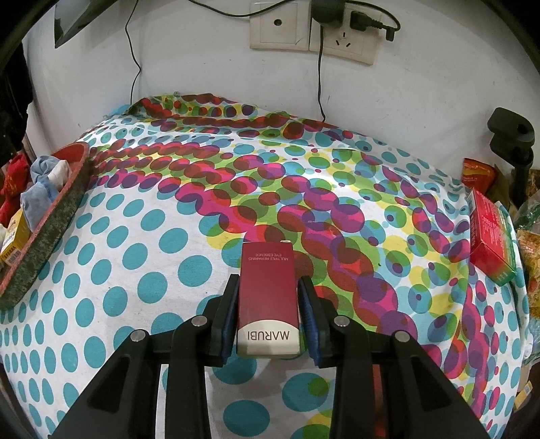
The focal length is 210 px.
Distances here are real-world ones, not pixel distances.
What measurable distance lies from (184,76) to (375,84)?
304mm

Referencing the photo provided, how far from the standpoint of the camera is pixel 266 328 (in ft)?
0.284

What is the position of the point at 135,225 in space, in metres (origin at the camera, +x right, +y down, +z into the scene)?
(-0.119, -0.004, 0.156)

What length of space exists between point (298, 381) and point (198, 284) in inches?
3.36

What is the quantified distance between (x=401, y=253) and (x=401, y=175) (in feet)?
0.388

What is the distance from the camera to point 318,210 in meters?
0.169

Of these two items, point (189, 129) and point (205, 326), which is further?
point (189, 129)

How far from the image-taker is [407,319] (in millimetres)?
108

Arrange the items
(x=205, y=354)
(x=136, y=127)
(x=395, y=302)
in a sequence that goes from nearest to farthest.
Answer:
(x=205, y=354), (x=395, y=302), (x=136, y=127)

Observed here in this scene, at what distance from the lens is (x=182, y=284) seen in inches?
4.96

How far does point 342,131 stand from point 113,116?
1.494ft

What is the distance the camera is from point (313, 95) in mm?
241

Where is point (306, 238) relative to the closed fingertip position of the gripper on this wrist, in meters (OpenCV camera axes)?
(0.026, -0.030, 0.022)

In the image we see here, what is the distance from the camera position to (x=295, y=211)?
0.167 m

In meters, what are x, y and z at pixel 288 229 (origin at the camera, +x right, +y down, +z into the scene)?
(0.014, 0.000, 0.156)

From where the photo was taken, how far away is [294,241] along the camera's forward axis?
5.87 inches

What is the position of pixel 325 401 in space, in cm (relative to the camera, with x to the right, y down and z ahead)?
(3.0, 9.3, 8.1)

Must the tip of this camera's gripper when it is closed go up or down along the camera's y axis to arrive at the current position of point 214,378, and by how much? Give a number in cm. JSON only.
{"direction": "down", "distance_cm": 4.5}

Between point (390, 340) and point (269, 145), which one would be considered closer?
point (390, 340)

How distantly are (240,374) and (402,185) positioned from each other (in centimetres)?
23.0

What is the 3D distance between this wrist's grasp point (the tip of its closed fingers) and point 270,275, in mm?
28

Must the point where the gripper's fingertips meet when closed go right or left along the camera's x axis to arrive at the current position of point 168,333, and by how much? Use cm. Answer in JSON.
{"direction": "left", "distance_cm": 4.3}

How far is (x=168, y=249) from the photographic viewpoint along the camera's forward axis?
14.2cm

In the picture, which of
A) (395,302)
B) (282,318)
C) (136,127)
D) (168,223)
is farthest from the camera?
(136,127)

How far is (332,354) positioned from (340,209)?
0.128 m

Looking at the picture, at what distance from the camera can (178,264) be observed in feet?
0.442

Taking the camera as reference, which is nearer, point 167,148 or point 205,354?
point 205,354
